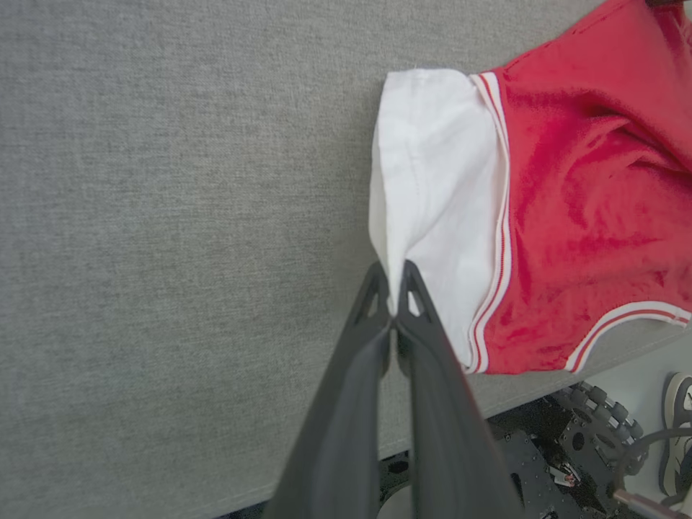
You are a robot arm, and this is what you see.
The spot at pixel [204, 469] — depth? No need to be exact. Tell me briefly.
Approximately 158 mm.
Depth to the spot at pixel [104, 222], please. No need to be exact. Answer in a sentence.
The spot at pixel [104, 222] sits about 139 mm away.
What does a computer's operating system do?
It manages the computer's hardware and lets other programs run on it.
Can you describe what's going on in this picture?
A dark two-fingered gripper reaches in from the bottom of the view to the white end of a red and white piece of fabric lying on a grey, cloth-like surface. Beyond the surface's edge at the lower right, there is some black machinery with a knobbly wheel, a cable and part of what looks like a sneaker.
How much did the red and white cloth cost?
I can't tell from the photo.
For the spot at pixel [231, 129] and the point at [678, 400], which is farther from the camera? Answer in a sentence.
The point at [678, 400] is more distant.
How far away does the spot at pixel [522, 437] sit from the point where this was shot? No need to be exact. Answer in a sentence.
That's 463 mm.
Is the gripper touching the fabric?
Yes, the tips of its jaws are at the white edge of the cloth.
